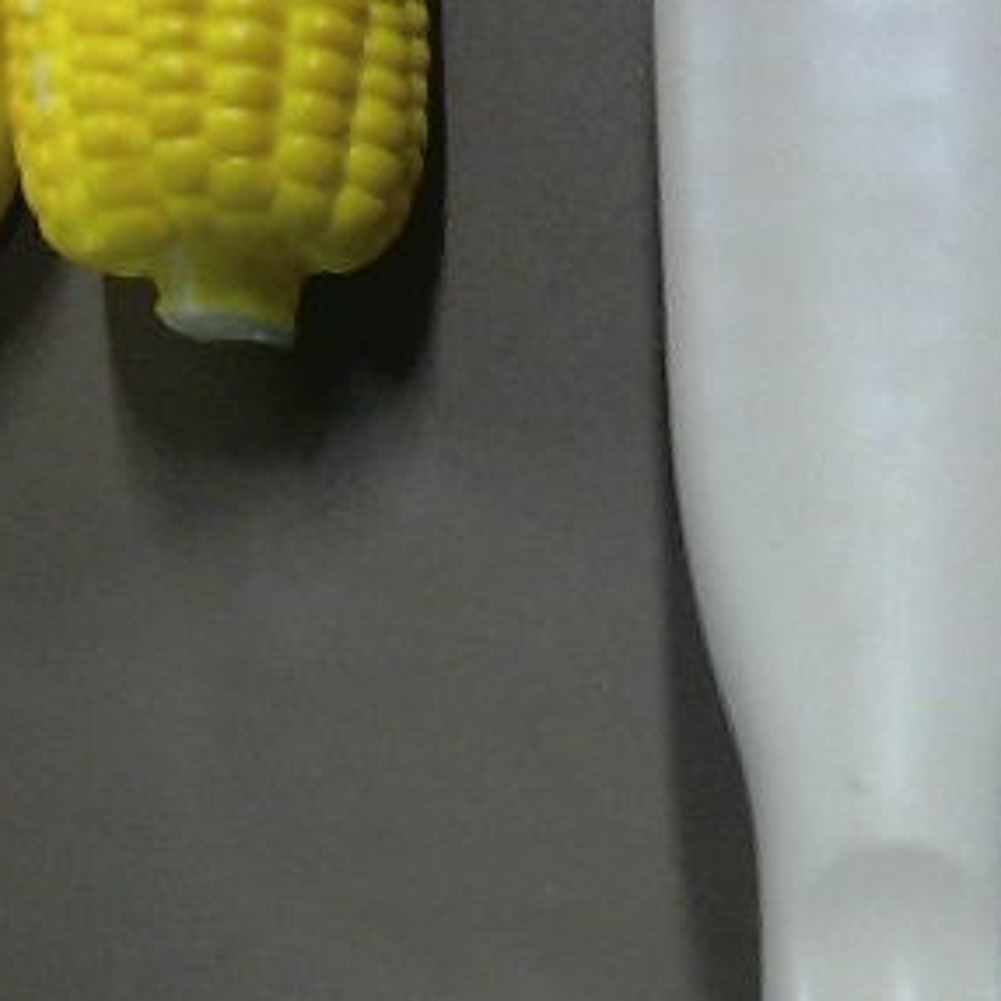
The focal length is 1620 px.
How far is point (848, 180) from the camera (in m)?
0.126
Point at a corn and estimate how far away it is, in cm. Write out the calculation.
Position in the image: (222, 26)
Endpoints: (8, 61), (428, 61)
Apparent size = 428 − 8 = 420 px
Actual size ≈ 4.9 cm
Depth = focal length × actual size / apparent size = 1620 × 4.9 / 420 = 18.9 cm
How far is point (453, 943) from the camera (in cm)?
23.7
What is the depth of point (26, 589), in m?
0.246
